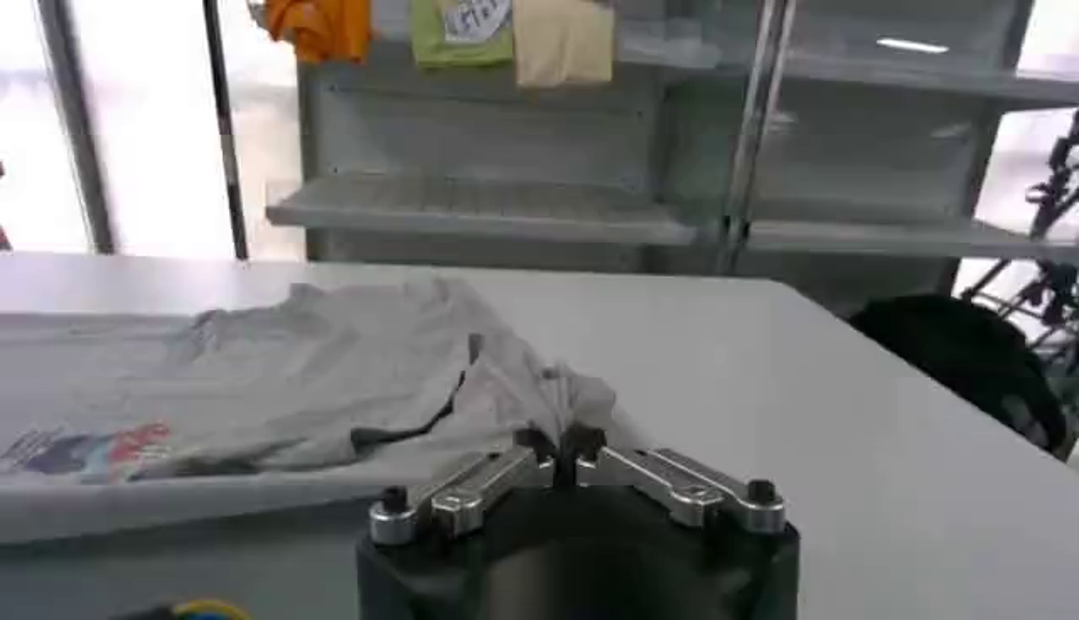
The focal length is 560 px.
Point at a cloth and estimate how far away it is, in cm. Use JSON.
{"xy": [563, 29], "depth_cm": 105.7}
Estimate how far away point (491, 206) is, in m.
1.248
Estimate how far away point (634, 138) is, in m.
1.504
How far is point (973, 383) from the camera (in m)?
1.222
